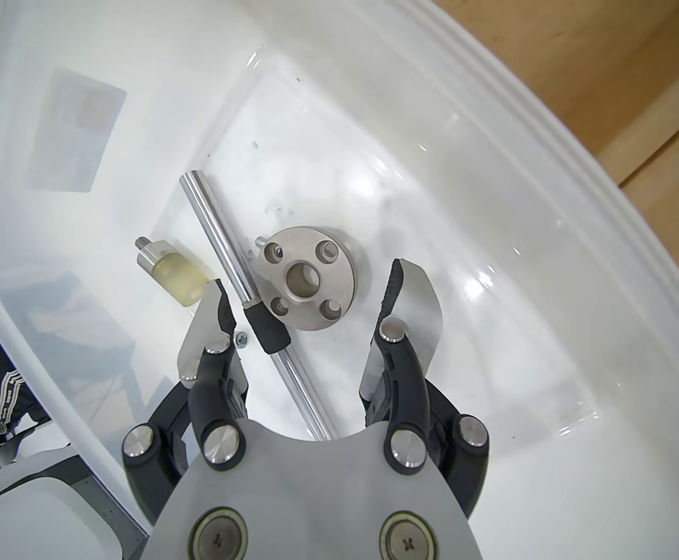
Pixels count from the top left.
In this picture, how far from the camera is the chrome rod?
About 16.4 centimeters
In this picture, how far from the camera is the round metal flange?
About 14.9 centimeters
In this picture, how far from the camera is the small yellowish cylinder?
About 17.2 centimeters
